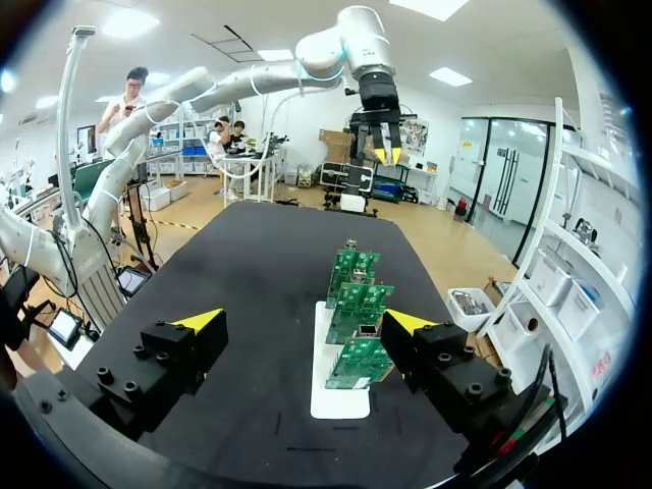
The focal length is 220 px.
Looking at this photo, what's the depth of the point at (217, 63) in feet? 10.0 ft
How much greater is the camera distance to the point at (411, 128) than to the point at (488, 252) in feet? 4.4 ft
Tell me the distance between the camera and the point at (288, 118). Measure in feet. 13.0 ft
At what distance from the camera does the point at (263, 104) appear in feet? 12.6 ft
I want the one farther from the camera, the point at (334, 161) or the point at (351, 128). the point at (334, 161)
